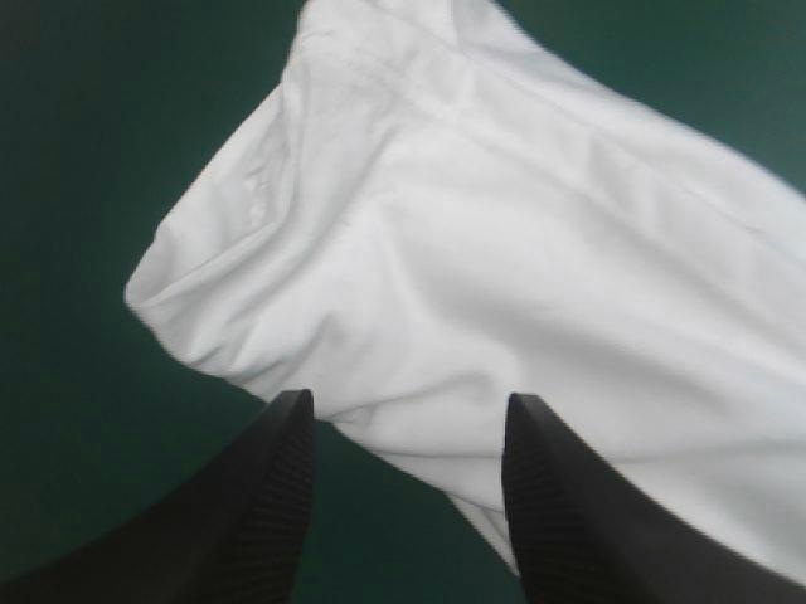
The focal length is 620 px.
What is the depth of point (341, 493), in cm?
27.8
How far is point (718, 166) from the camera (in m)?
0.215
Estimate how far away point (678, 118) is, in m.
0.233
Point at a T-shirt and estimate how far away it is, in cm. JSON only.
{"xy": [505, 239], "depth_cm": 23.0}
